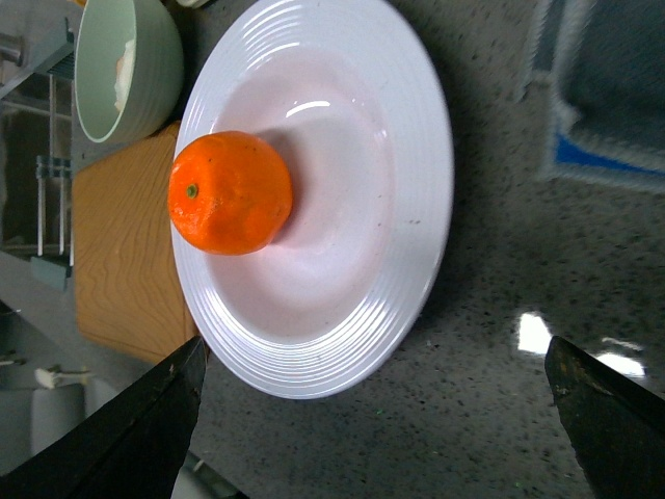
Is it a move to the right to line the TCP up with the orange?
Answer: no
